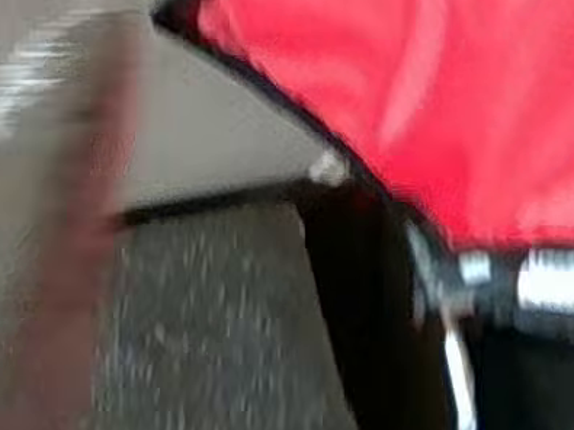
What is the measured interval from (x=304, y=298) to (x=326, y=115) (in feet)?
1.282

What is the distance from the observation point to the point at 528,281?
0.369 metres

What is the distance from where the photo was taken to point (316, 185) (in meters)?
0.777

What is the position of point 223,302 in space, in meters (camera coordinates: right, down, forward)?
(-0.048, 0.066, 0.736)

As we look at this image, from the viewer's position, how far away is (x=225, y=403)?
719 mm

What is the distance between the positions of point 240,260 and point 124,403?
0.136m

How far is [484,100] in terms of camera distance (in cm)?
33.6

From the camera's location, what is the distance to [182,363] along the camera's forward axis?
717 mm

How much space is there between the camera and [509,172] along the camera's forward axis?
35.4 centimetres

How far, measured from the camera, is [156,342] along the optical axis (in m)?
0.716

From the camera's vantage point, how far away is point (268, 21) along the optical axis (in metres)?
0.354

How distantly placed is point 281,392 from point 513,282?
384mm

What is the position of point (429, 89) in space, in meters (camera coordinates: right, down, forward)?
(0.054, -0.048, 0.350)

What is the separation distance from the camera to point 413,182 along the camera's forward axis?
392 millimetres

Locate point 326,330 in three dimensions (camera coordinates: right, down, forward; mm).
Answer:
(32, 90, 766)
